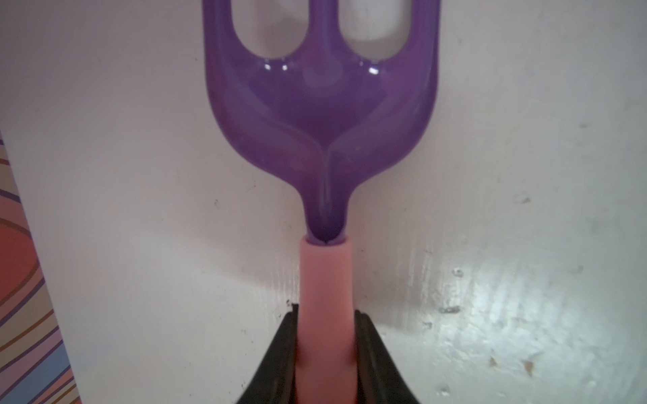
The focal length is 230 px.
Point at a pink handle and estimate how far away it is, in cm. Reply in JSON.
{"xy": [327, 355], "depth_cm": 7.5}
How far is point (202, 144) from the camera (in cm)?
10.6
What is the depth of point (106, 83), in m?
0.114
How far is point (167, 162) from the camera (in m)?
0.115
